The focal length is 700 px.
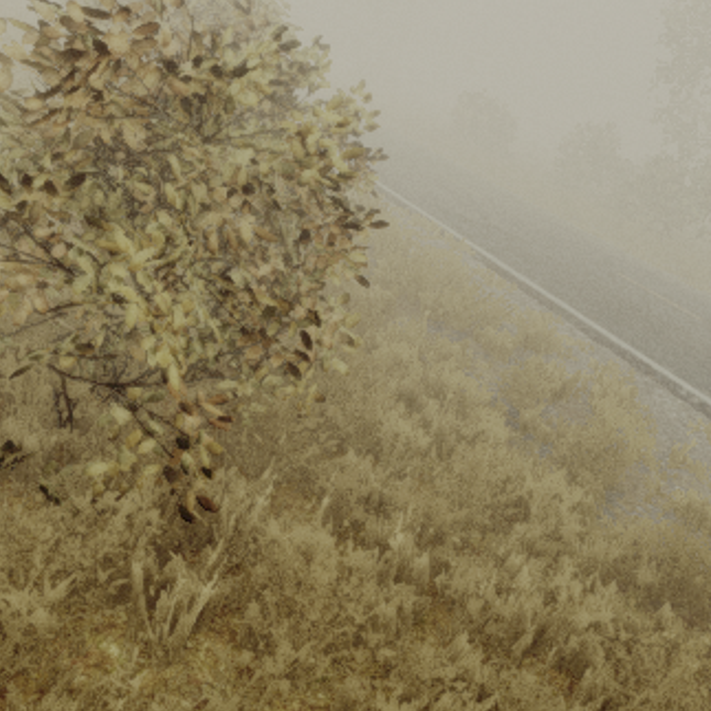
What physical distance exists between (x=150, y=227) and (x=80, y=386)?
2.00m

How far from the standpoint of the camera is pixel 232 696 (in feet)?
11.6

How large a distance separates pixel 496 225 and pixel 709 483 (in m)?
9.30

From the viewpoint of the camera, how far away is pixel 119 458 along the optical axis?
4.15 meters

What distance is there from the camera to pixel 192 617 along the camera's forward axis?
3741 millimetres

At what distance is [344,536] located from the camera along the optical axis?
4794mm

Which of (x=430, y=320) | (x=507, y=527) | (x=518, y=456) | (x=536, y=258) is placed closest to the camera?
(x=507, y=527)

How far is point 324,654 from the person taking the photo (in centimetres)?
394

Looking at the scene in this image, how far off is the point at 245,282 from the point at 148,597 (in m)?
1.88

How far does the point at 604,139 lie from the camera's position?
2799cm

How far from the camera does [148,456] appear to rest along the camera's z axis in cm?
432

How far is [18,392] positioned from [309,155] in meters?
2.37

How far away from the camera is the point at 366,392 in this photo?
6043mm

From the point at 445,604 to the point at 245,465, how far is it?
5.34 feet

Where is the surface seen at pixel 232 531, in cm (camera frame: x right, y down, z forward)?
(-67, 99, 442)

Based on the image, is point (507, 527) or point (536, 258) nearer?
point (507, 527)

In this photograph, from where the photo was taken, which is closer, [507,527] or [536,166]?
[507,527]

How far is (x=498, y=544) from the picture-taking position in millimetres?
5157

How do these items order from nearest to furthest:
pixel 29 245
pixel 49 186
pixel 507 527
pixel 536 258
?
pixel 49 186 → pixel 29 245 → pixel 507 527 → pixel 536 258

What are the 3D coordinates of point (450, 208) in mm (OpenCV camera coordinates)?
(2185, -3354, 15457)

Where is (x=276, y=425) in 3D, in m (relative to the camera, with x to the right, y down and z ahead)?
(-0.49, 0.45, 4.99)

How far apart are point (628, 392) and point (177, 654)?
18.0 feet

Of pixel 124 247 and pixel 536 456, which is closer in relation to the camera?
pixel 124 247
